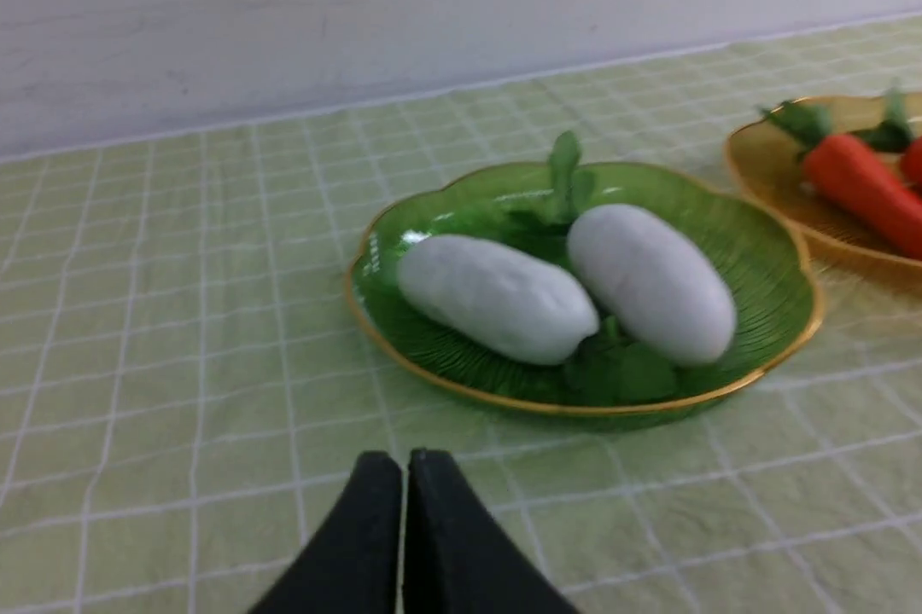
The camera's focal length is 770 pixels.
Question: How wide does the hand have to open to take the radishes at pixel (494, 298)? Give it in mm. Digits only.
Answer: 53

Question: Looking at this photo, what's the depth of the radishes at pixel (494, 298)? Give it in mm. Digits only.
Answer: 394

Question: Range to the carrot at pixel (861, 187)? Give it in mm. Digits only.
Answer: 479

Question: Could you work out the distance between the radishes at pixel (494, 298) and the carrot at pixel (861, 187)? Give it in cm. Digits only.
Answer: 26.3

